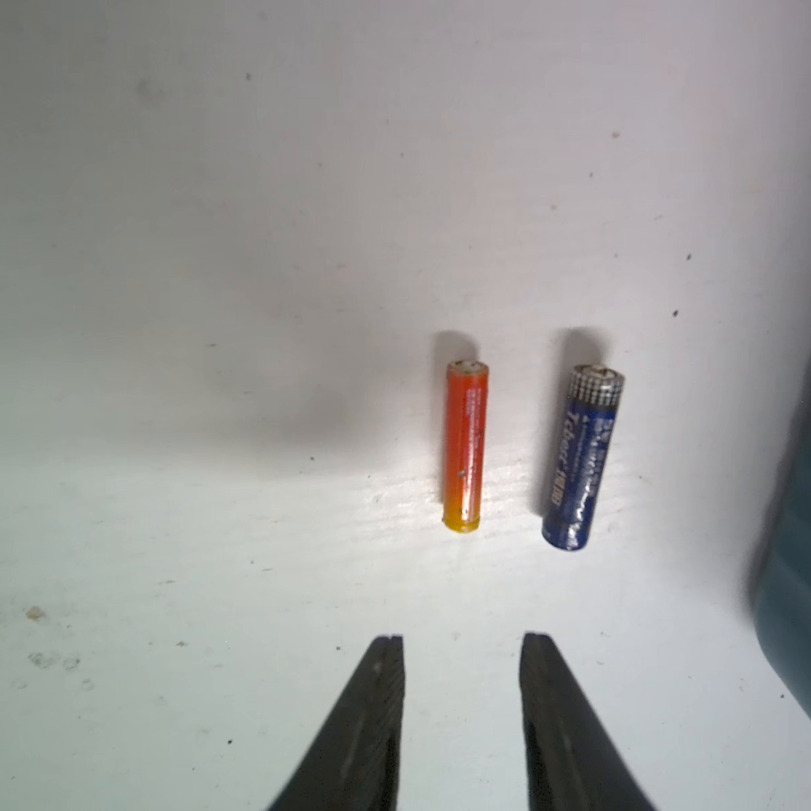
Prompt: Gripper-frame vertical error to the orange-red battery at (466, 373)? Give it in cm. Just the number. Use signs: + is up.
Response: 4.5

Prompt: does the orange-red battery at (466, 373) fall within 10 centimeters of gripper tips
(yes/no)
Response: yes

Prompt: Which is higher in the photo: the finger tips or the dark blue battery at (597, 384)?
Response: the dark blue battery at (597, 384)

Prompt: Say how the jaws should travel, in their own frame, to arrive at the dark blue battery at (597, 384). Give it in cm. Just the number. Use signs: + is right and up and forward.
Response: (3.1, 4.2, 3.7)

